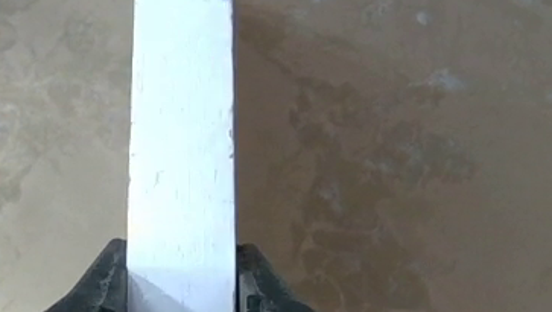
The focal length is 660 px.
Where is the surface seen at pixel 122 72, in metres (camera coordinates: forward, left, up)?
(0.521, 0.124, 0.067)

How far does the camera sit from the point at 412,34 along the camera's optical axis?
45.5cm

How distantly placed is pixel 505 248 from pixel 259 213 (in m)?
0.15

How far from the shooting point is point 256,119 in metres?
0.47

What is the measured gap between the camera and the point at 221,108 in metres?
0.13

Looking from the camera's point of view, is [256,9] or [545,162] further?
[256,9]

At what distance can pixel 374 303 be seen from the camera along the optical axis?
1.360 ft

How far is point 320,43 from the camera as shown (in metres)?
0.47

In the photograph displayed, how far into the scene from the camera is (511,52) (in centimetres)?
43.2

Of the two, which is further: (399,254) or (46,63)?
(46,63)

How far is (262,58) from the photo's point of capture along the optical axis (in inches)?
19.09

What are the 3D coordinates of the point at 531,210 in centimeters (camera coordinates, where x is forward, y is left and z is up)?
(40.3, -14.6, -3.2)

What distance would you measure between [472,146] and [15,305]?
353 millimetres

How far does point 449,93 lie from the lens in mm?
437

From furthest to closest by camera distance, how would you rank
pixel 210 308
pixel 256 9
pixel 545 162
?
pixel 256 9 > pixel 545 162 > pixel 210 308

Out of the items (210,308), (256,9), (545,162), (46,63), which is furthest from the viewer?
(46,63)

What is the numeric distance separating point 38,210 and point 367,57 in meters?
0.28

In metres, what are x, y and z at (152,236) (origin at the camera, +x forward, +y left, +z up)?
(0.126, 0.024, -0.016)

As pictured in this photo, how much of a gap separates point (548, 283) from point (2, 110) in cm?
43.7

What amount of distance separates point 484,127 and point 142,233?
0.34 m

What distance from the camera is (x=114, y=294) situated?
4.36 inches

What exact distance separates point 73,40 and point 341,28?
22.8 centimetres

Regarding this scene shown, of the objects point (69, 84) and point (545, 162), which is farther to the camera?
point (69, 84)
